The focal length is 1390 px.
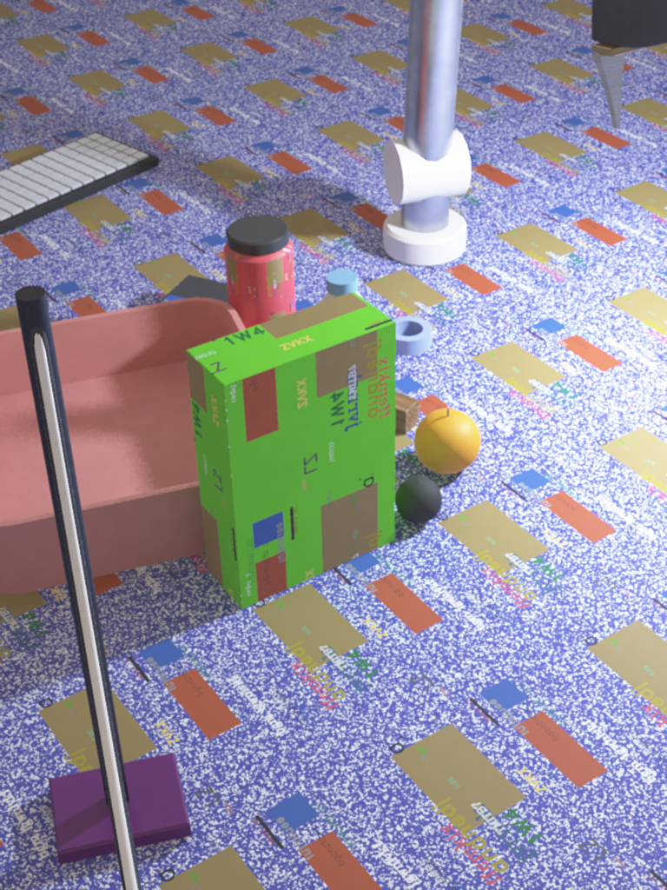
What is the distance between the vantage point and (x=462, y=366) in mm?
1476

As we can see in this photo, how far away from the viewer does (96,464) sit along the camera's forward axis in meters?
1.346

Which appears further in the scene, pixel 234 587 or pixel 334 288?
pixel 334 288

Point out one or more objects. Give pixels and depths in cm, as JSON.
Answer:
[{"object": "jar", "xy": [260, 268], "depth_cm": 140.3}, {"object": "box", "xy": [295, 445], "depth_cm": 111.9}]

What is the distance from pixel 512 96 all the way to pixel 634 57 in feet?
0.813

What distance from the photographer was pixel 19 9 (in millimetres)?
2408

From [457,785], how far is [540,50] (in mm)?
1484

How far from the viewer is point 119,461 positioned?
53.12 inches

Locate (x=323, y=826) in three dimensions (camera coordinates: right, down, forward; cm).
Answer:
(-0.7, 27.3, 99.8)

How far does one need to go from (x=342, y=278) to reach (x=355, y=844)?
1.820 ft

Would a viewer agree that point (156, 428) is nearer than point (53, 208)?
Yes

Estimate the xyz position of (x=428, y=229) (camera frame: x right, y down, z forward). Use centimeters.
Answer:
(11.2, -25.3, 164.2)

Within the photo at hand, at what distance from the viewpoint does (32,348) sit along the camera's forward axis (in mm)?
763

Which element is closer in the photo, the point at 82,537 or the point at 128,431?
the point at 82,537

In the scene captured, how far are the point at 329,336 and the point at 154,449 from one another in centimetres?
32.9

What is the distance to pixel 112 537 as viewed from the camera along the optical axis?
1.200m

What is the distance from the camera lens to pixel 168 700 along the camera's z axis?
1.100 metres

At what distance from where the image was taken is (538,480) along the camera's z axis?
4.318 feet
